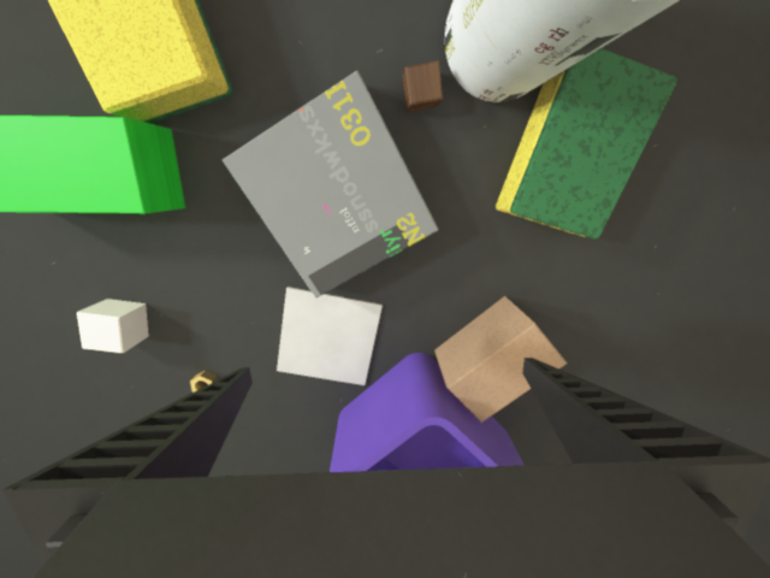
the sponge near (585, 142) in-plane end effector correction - right by 4 in, up by 3 in
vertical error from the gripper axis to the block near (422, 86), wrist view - up by 5 in
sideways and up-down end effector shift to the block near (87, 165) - left by 6 in, up by 3 in
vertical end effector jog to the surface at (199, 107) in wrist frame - up by 4 in
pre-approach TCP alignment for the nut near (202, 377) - left by 5 in, down by 3 in
